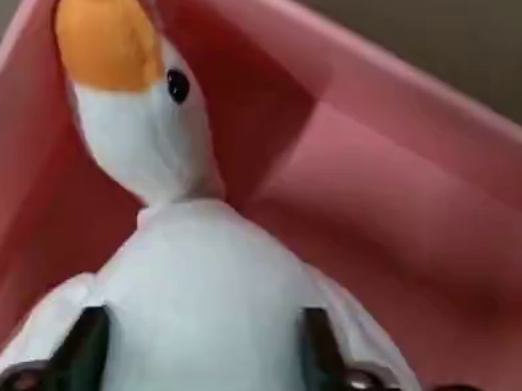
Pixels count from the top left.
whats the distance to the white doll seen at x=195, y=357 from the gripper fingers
0.025 meters
